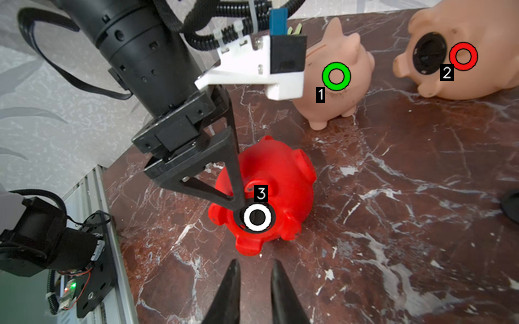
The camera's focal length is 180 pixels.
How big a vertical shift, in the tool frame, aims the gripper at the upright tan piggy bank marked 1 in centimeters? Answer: Up: 7.7 cm
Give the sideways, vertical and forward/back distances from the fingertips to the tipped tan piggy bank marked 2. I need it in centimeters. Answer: Right: 21.7 cm, up: 9.6 cm and forward: 15.5 cm
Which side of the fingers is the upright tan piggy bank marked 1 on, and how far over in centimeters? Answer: Right: 10.5 cm
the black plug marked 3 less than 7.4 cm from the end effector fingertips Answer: No
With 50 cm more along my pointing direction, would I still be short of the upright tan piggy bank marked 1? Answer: No
